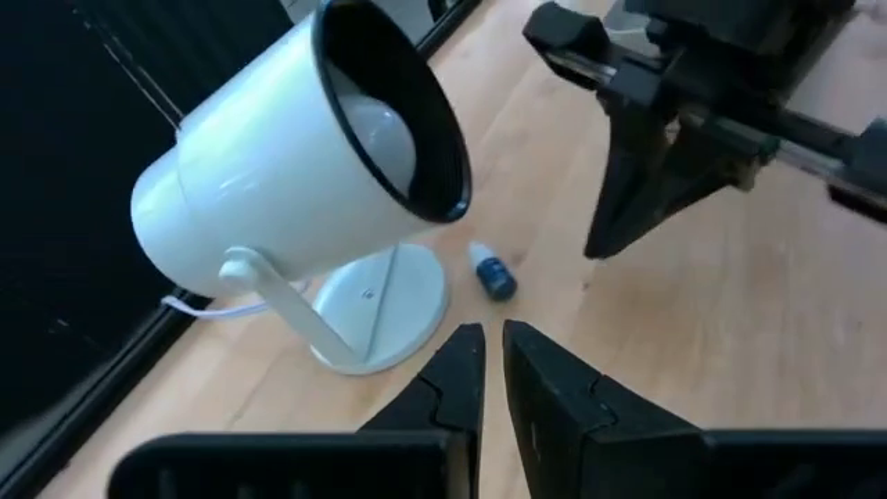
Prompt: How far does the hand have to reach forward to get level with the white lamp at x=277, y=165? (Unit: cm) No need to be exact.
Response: 8 cm

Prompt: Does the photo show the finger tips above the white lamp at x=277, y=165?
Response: No

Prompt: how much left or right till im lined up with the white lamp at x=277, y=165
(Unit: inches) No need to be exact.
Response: Left: 3 in

